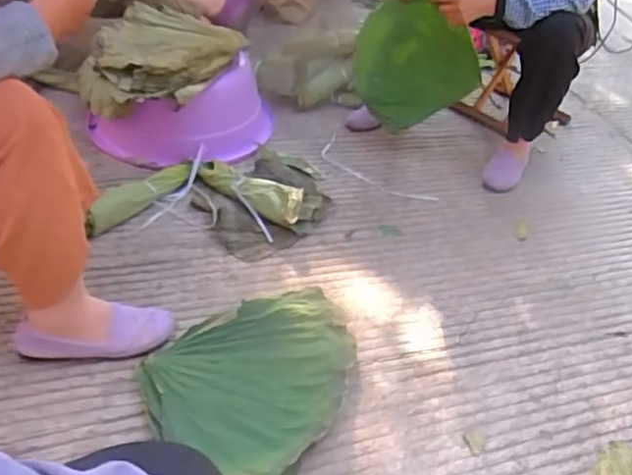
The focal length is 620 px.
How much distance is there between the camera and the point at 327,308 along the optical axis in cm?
116.5

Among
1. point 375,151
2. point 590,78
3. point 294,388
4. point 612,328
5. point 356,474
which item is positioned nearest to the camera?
point 356,474

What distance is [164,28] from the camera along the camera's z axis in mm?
1467

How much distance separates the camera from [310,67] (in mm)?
1716

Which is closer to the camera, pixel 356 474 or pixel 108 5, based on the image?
pixel 356 474

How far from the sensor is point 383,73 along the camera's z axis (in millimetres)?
1510

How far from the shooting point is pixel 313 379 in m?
1.05

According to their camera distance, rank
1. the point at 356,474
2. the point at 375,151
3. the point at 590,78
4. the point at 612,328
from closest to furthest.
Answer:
the point at 356,474 → the point at 612,328 → the point at 375,151 → the point at 590,78

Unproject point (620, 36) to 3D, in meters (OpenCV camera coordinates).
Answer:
(1.295, -0.854, 2.466)

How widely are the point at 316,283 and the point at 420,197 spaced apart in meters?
0.39

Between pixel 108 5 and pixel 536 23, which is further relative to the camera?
pixel 108 5

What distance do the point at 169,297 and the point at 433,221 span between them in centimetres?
60.8

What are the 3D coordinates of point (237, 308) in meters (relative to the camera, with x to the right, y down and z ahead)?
(-0.141, 0.130, 1.159)

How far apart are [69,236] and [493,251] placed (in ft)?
2.80

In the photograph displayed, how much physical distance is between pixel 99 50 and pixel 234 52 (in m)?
0.29

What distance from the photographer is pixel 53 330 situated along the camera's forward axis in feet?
3.34

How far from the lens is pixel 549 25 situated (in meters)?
1.34

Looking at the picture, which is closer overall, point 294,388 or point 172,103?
point 294,388

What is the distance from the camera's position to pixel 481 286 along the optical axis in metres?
1.26

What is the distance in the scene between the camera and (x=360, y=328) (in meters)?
1.17

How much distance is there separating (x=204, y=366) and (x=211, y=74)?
665mm

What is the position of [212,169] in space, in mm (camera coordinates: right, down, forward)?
(-228, -155, 1421)

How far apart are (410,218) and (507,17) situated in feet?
1.66
